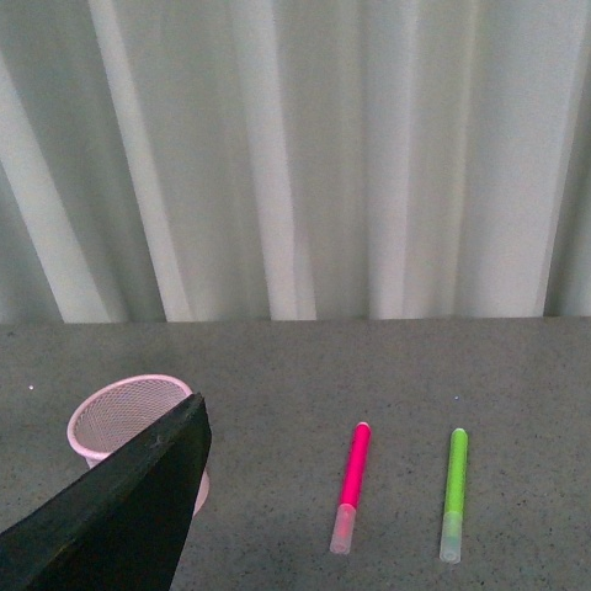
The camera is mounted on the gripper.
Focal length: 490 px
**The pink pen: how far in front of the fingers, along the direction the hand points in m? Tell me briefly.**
The pink pen is 0.224 m ahead.

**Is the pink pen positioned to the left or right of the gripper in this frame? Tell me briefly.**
The pink pen? left.

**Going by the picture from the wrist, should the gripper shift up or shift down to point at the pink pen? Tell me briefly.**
Move down in the image.

